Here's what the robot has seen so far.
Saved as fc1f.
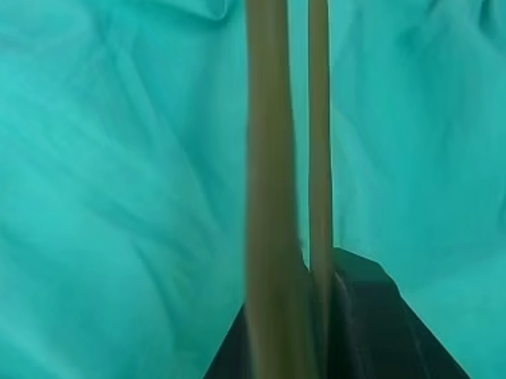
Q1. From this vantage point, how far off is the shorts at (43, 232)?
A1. 17.7 cm

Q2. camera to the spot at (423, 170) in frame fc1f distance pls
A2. 16.9 cm

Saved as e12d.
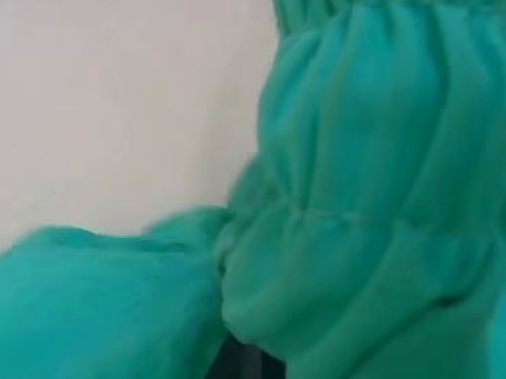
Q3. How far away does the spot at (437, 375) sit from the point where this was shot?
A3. 7.6 cm

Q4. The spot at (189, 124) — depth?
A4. 31.2 cm

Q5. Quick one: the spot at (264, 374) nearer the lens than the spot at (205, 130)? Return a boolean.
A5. true

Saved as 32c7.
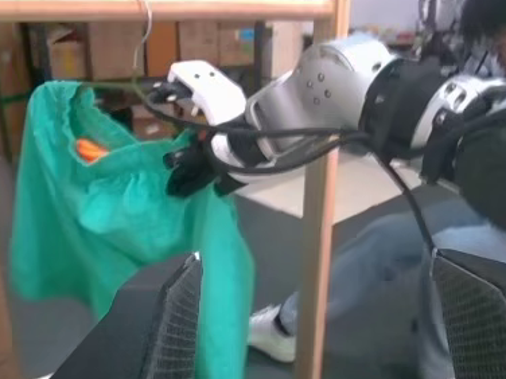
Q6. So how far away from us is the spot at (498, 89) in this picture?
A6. 31.1 cm

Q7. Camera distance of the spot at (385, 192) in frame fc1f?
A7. 16.8 cm

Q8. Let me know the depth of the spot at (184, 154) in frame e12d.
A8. 29.5 cm

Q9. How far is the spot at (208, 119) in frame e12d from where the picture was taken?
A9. 31.4 cm

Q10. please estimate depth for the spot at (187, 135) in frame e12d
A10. 30.6 cm

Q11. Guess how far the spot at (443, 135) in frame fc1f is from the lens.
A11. 17.4 cm

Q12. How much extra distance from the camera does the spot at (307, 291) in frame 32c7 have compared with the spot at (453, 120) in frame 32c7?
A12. 41.4 cm

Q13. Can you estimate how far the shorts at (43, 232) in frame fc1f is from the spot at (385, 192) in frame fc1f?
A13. 11.2 cm

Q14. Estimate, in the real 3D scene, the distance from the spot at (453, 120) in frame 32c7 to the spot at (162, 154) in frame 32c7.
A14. 27.5 cm

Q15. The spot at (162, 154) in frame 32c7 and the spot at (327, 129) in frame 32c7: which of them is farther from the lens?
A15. the spot at (162, 154) in frame 32c7

